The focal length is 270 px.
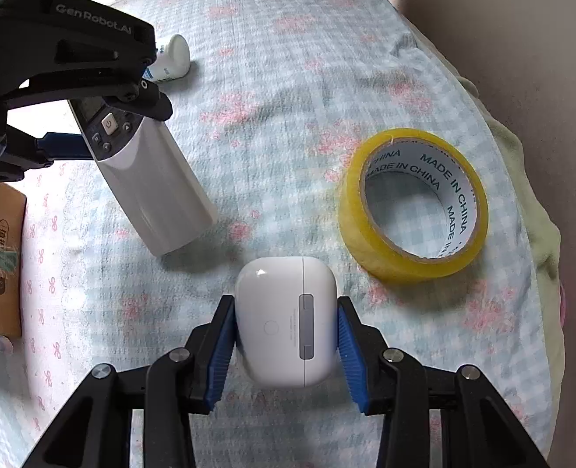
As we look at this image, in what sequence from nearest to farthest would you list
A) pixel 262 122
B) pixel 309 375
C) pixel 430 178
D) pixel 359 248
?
pixel 309 375
pixel 359 248
pixel 430 178
pixel 262 122

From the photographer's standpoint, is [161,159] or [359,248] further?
[359,248]

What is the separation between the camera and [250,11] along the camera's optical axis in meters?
0.247

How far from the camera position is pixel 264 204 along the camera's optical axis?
177 millimetres

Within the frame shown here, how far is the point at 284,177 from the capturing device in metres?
0.181

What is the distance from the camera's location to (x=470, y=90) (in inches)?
8.30

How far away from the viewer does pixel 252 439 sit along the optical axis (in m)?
0.131

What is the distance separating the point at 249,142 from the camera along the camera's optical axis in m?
0.191

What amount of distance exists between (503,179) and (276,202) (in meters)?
0.182

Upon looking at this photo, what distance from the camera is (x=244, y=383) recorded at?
14.3 cm

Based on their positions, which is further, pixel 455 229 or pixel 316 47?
pixel 316 47

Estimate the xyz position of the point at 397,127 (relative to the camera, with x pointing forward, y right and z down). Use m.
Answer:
(0.184, 0.084, -0.082)

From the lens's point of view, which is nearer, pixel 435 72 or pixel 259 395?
pixel 259 395

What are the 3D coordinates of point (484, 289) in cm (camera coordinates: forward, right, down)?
(14.6, 13.4, 3.8)

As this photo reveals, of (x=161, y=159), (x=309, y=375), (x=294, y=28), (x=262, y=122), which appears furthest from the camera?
(x=294, y=28)

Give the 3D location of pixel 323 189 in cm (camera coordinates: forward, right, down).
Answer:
(17.6, 2.3, -2.9)

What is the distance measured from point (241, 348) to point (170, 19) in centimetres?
40.6

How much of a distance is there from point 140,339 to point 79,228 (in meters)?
0.112

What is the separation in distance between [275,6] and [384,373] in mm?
374

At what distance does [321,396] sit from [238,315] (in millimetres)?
81

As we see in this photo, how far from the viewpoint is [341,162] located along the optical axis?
18.1 centimetres

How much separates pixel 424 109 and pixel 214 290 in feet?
0.698

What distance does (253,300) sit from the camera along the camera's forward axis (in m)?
0.104
